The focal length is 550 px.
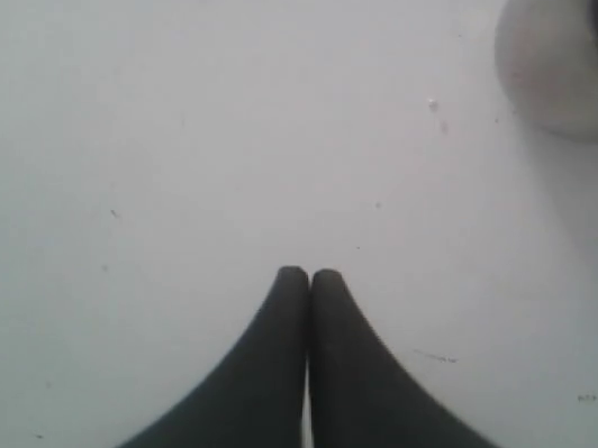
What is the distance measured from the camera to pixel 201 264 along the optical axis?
8.63 inches

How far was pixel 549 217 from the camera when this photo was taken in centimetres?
21.7

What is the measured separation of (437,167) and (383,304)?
58 millimetres

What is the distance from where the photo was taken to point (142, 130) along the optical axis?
0.22m

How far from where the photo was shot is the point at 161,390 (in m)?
0.22

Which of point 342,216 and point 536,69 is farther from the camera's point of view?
point 342,216

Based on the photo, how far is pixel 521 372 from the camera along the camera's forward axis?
219 mm

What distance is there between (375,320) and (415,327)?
16 mm

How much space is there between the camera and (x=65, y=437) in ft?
0.72

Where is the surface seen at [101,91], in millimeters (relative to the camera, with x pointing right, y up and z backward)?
(-77, 52, -218)

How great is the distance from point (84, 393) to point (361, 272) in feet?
0.38

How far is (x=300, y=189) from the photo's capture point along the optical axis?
218 millimetres

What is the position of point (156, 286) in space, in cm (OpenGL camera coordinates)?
(-5.5, -2.4, -22.0)

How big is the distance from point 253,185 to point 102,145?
0.06 meters

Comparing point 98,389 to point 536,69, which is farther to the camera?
point 98,389

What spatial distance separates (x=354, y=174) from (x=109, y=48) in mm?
108

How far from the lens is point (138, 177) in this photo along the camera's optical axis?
0.22m

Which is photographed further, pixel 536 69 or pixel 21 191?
pixel 21 191

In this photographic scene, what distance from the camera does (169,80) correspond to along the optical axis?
21.7cm

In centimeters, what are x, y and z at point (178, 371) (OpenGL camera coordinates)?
(-4.6, -5.6, -22.0)

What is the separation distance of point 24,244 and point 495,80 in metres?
0.20
